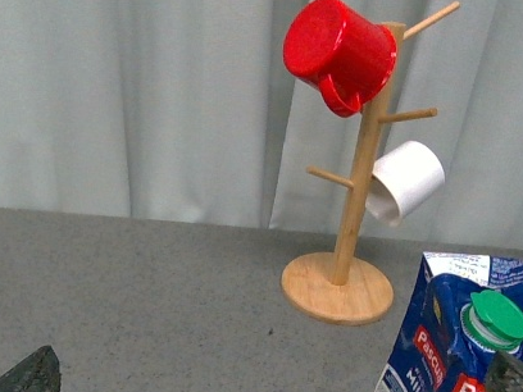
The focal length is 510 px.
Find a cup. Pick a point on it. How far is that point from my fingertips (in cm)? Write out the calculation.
Where the fingertips would meet: pixel (272, 365), depth ≈ 10.2 cm
Cup: pixel (340, 53), depth ≈ 39.6 cm
Forward = object depth - fingertip depth = 39.6 - 10.2 = 29.4 cm
Right of the fingertips ≈ 8.3 cm
Down from the fingertips ≈ -18.9 cm
Total distance = √(forward² + right² + down²) = √(29.4² + 8.3² + (-18.9)²) = 35.9 cm
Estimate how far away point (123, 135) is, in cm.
66.5
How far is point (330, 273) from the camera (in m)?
0.612
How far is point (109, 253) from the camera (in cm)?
64.6
